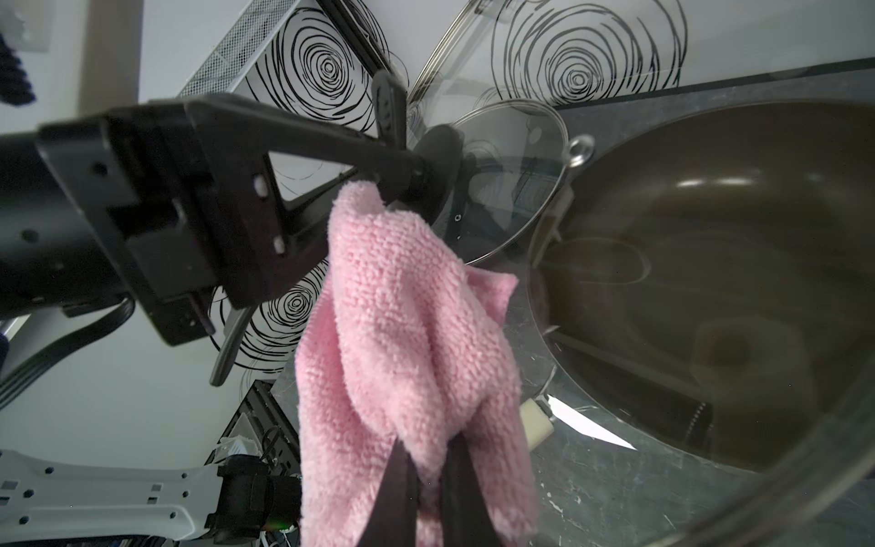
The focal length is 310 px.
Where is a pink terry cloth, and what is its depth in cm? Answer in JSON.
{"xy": [405, 367], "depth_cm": 8.0}
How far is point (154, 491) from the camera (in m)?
0.33
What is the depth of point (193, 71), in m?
0.52
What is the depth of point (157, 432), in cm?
59.5
